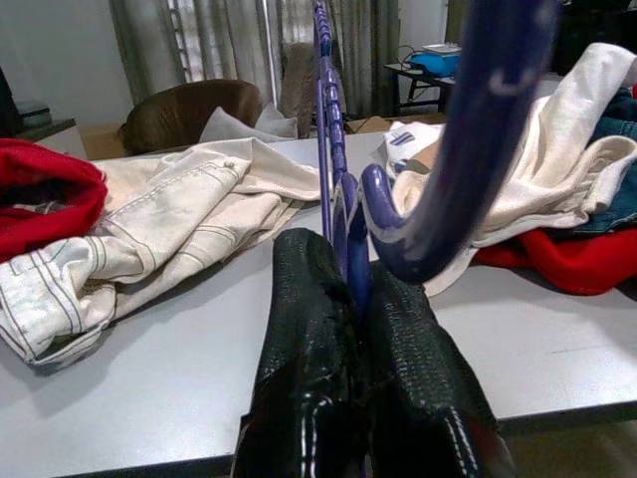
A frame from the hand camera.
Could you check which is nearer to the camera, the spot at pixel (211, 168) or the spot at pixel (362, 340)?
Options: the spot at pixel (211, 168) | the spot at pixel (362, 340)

the spot at pixel (362, 340)

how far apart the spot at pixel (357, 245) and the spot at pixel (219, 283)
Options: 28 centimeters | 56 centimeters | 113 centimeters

28 centimeters

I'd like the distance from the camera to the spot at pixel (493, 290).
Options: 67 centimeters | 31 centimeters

31 centimeters

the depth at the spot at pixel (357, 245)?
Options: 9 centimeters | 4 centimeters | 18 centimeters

9 centimeters

